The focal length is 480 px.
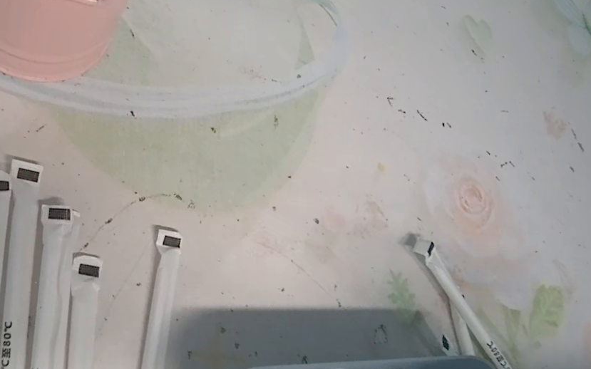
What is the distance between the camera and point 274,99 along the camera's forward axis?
32.1 cm

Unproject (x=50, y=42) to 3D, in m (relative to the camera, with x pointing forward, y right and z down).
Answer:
(0.197, -0.108, -0.061)

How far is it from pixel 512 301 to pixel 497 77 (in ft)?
0.623

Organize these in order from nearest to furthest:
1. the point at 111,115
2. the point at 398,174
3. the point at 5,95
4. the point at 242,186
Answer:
the point at 5,95 → the point at 111,115 → the point at 242,186 → the point at 398,174

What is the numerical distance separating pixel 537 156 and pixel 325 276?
10.64 inches

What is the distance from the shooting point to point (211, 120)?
0.929 feet

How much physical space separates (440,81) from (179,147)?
25.4 centimetres

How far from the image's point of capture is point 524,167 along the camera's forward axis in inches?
18.81

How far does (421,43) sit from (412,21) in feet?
0.062

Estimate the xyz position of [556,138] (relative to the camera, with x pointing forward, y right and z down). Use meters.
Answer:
(0.527, 0.216, -0.036)

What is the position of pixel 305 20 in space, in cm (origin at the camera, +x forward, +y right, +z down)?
(36.5, 0.2, -10.7)

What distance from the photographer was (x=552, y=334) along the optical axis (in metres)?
0.428

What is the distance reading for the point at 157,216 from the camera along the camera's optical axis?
0.793ft

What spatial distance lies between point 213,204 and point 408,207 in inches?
6.12

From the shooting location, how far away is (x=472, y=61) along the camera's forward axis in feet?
1.590

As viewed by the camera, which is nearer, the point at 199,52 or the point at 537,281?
the point at 199,52

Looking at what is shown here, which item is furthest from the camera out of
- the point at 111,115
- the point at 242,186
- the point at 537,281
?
the point at 537,281

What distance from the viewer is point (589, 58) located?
622 mm

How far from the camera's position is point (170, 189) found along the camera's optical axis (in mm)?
252

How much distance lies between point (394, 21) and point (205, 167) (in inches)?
9.07

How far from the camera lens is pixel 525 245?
443 millimetres

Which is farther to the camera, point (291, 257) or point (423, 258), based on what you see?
point (423, 258)

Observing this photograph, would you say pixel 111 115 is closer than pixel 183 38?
Yes
